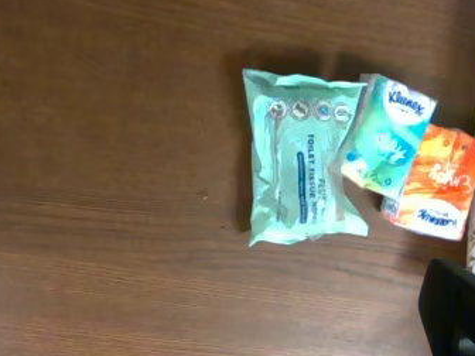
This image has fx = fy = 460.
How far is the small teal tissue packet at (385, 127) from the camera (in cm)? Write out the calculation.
Actual size ≈ 7.6 cm
Edge pixels: (362, 187), (402, 84)
Apparent size = √((402 - 362)² + (187 - 84)²) = 110 px
Distance = focal length × actual size / apparent size = 460 × 7.6 / 110 = 31.8 cm
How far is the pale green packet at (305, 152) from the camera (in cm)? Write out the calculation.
Actual size ≈ 11.1 cm
Edge pixels: (303, 76), (309, 238)
Apparent size = √((309 - 303)² + (238 - 76)²) = 162 px
Distance = focal length × actual size / apparent size = 460 × 11.1 / 162 = 31.5 cm
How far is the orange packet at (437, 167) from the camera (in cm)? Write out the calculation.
Actual size ≈ 7.5 cm
Edge pixels: (419, 232), (448, 130)
Apparent size = √((448 - 419)² + (232 - 130)²) = 106 px
Distance = focal length × actual size / apparent size = 460 × 7.5 / 106 = 32.5 cm
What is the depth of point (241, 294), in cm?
33.8
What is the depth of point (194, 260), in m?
0.333
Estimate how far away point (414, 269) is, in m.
0.352
